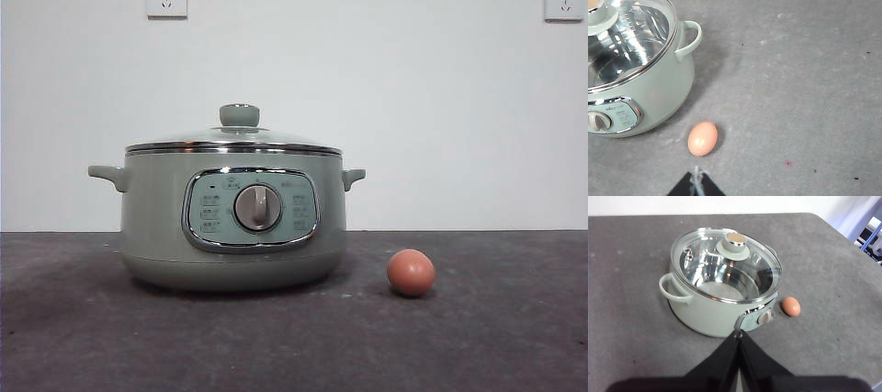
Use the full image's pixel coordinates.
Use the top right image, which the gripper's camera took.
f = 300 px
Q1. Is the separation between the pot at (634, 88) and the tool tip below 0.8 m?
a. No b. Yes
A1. b

